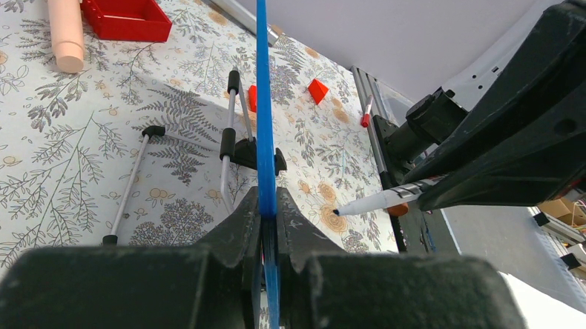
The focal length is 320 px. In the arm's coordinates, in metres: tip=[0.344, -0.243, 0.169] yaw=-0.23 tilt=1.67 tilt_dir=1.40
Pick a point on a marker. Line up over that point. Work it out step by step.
Marker: at (403, 193)
Where the gripper would land: (174, 310)
Gap right in the picture: about 0.081 m
Gap up in the picture: about 0.023 m
Picture right, in the arm's axes = (cos(yaw), sin(yaw)) = (cos(-0.23), sin(-0.23)) = (0.974, -0.228)
Picture up, in the arm's axes = (-sin(yaw), cos(yaw)) = (0.228, 0.974)
Move = gap right * picture right + gap up * picture up = 0.081 * (0.974, -0.228) + 0.023 * (0.228, 0.974) = (0.084, 0.004) m
Target = tip + move = (0.344, -0.243) + (0.084, 0.004) = (0.428, -0.239) m
Distance to move = sqrt(0.084^2 + 0.004^2) = 0.084 m
Lined up already (within 0.02 m)? 0.084 >= 0.02, so no
